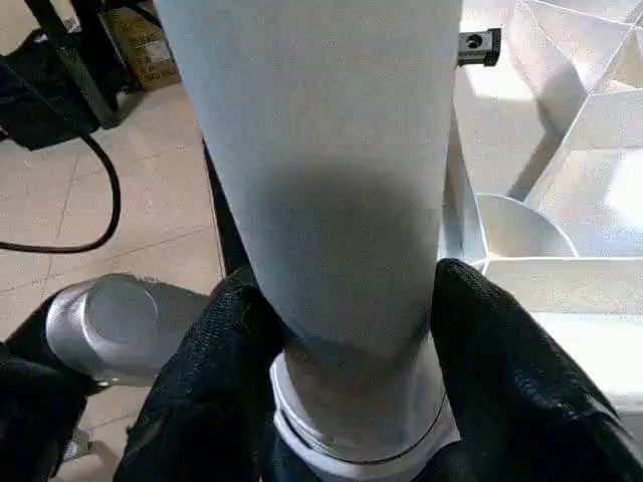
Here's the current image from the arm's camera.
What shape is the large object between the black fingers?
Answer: It looks roughly cylindrical, like a thick tube.
Tell me how far into the scene the tube at x=332, y=181 sits, measured from the camera. [centimetres] Answer in JSON.
Answer: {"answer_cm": 5.9}
What's the camera's distance to the surface at x=324, y=111, in centimetres? Answer in JSON.
Answer: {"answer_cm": 5.3}
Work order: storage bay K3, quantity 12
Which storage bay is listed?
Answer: Bay K3
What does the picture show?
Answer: A close-up shows black gripper fingers around a large pale cylindrical object, with a white compartmented structure to the right and a tiled floor to the left.
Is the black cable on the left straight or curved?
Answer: The black cable is curved.
